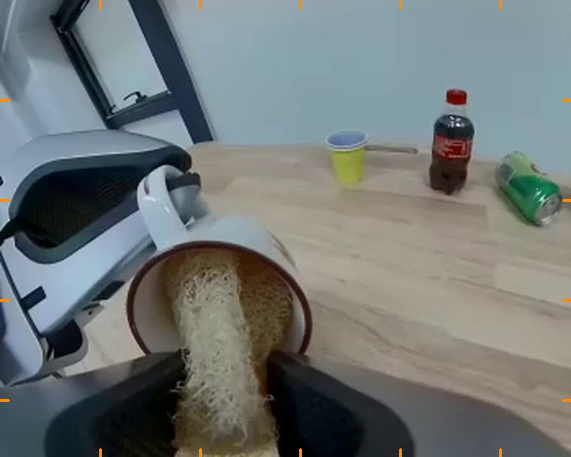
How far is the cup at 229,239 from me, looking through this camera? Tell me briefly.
That's 3.4 in.

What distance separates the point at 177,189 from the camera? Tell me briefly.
Depth: 3.9 in.

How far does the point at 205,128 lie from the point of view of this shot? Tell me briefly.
Maybe 46.8 in.

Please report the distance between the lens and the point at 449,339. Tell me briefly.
The depth is 9.2 in.

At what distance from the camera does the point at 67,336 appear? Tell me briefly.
It's 3.8 in away.

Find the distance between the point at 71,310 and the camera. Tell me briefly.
That's 3.0 in.

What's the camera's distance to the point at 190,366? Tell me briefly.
Somewhere near 3.5 in.

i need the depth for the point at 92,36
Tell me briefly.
39.9 in.

